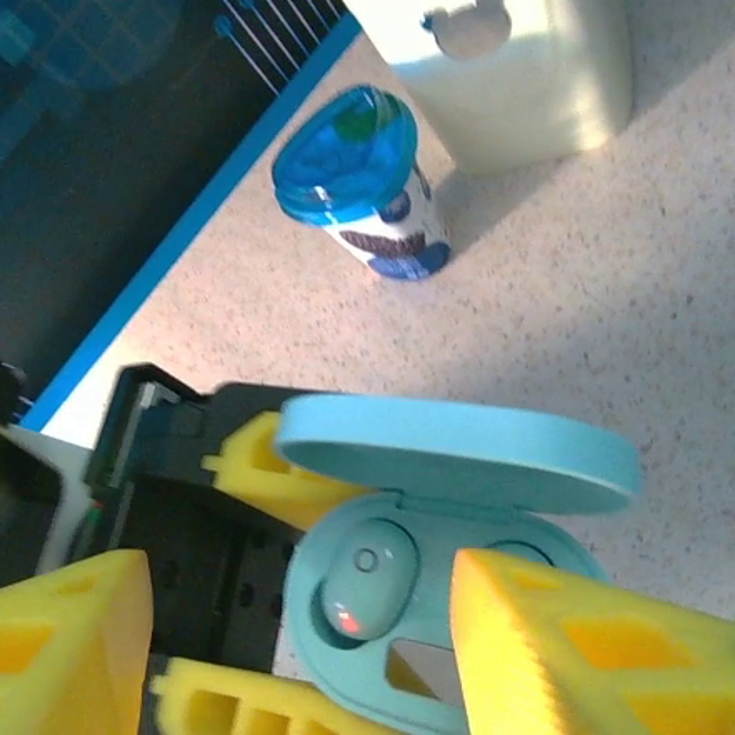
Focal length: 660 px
(1) How much distance lies between the earbud at (372,577) and the lid at (479,455), point to point? Tell me briefly.
Solution: Going straight from the earbud at (372,577) to the lid at (479,455) covers 42mm.
(2) the depth at the lid at (479,455)? Tell me briefly.
Solution: The estimated depth of the lid at (479,455) from the camera is 89mm.
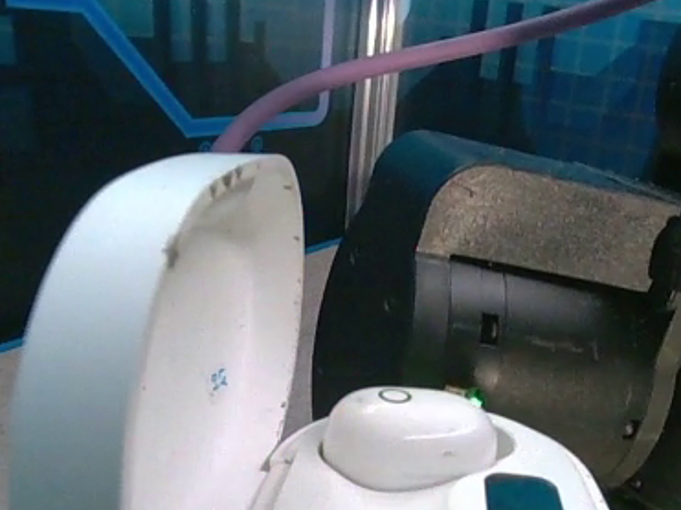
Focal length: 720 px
(3) How much distance lies between the hinged lid at (208,349) and the earbud at (391,437), point to point? Tell me briefly.
Solution: Going straight from the hinged lid at (208,349) to the earbud at (391,437) covers 22mm.
(4) the depth at the hinged lid? Tell me briefly.
Solution: The estimated depth of the hinged lid from the camera is 78mm.
